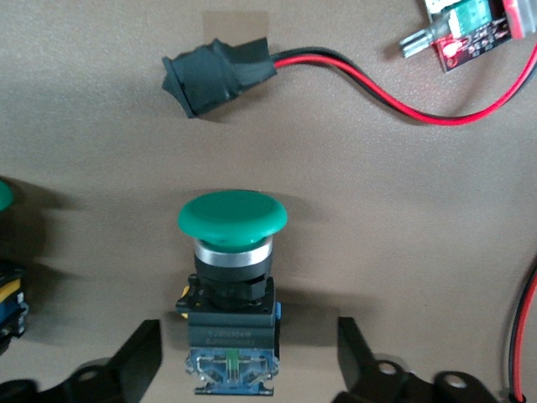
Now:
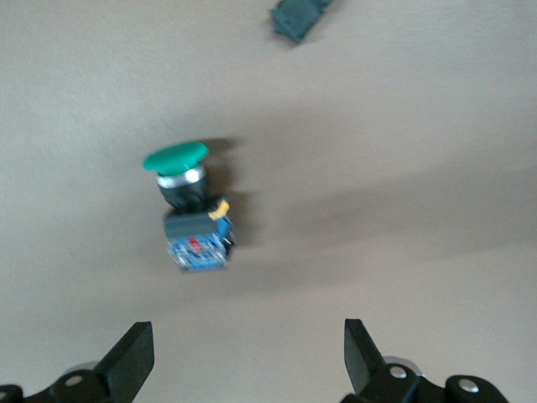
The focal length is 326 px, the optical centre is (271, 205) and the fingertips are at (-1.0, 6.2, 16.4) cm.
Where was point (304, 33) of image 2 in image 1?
[202, 109]
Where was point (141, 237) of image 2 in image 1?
out of view
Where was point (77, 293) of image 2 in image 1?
out of view
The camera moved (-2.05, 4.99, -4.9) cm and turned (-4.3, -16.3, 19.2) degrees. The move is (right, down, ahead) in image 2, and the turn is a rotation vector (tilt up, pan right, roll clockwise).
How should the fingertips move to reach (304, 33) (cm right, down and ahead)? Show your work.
In image 1: (202, 109)
Lens distortion: small
With the camera's turn undone = (202, 109) rotated by (4.3, 16.3, -19.2) degrees = (262, 98)
Parallax in y = 98 - 33 = 65 px
Pixels from centre = 98 - 205 = -107 px
Depth = (focal length * move down - pixels from centre * move ahead) / parallax = (326 * 4.99 - (-107) * (-4.9)) / 65 = (1626.74 - 524.3) / 65 = 1102.44 / 65 = 17.0 cm
Right of the camera = (x - centre x) * depth / focal length = (304 - 271) * 17.0 / 326 = 1.7 cm
Down from the camera = (y - centre y) * depth / focal length = (33 - 205) * 17.0 / 326 = -9.0 cm
Offset = (right, down, depth) - fingertips = (1.7, -9.0, 17.0) - (-1.0, 6.2, 16.4) = (2.7, -15.2, 0.6) cm
Between the fingers? no
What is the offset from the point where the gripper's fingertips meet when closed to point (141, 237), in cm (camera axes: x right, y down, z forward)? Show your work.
In image 1: out of view, so can't triangulate
Depth ≈ 24.2 cm
Right of the camera = (x - centre x) * depth / focal length = (141 - 271) * 24.2 / 326 = -9.7 cm
Down from the camera = (y - centre y) * depth / focal length = (237 - 205) * 24.2 / 326 = 2.4 cm
Offset = (right, down, depth) - fingertips = (-9.7, 2.4, 24.2) - (-1.0, 6.2, 16.4) = (-8.7, -3.8, 7.8) cm
Between the fingers? no
